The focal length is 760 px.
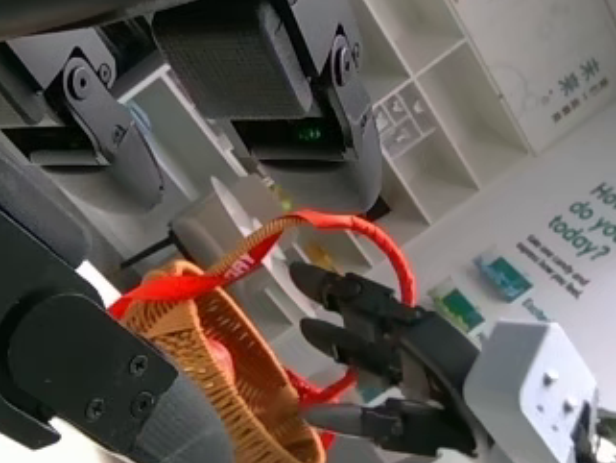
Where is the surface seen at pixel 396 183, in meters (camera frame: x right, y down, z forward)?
(0.496, -0.280, 4.385)

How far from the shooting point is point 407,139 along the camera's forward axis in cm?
422.3

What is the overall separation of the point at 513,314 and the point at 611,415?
1.68 metres

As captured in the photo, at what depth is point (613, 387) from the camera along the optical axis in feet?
10.15

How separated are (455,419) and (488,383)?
10.8 centimetres

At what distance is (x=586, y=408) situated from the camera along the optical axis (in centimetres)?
39.1

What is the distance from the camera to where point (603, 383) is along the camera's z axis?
3.13 m

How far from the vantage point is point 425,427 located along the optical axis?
18.31 inches

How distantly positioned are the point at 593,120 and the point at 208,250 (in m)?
2.24

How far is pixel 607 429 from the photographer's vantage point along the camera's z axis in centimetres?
190.4

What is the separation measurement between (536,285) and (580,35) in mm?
1376

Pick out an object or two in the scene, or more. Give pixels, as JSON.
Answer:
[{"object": "basket", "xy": [246, 385]}]

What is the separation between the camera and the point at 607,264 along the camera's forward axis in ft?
11.47

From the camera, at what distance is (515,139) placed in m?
4.26

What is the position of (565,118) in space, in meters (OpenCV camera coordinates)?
(1.387, -0.621, 4.201)
